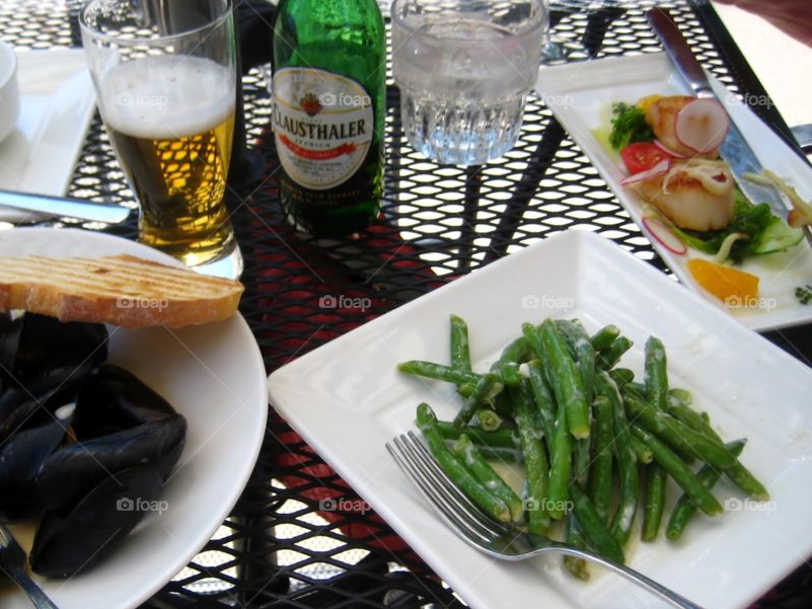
Report the depth value at the knife blade seen at (x=706, y=90). Answer in a sentence.
I'd estimate 700 millimeters.

What's the range from the camera to the toasted bread slice seen at (x=74, y=289)? Answer in a sentence.
Its depth is about 478 millimeters.

What's the camera's distance to pixel (x=330, y=18)? Tell me briefly.
About 592 millimeters from the camera.

which one closer to camera, the green bean seen at (x=620, y=460) or the orange segment seen at (x=725, y=282)? Answer in a sentence.
The closer one is the green bean.

Which has the larger distance to the camera, pixel (x=194, y=199) or the black mussel shell seen at (x=108, y=461)? Answer in a sentence.
Pixel (x=194, y=199) is further.

What's the depth of pixel (x=117, y=3) in this frame? Tell me briefly.
About 587 millimeters from the camera.

How far away does pixel (x=699, y=470) sit from the point where this was shot? Answer in a sentence.
That's 483 millimeters.

Kindly provide the distance between the green bean seen at (x=620, y=460) and the black mussel shell seen at (x=108, y=461). Tell me briefly.
Around 219 millimeters, point to point.

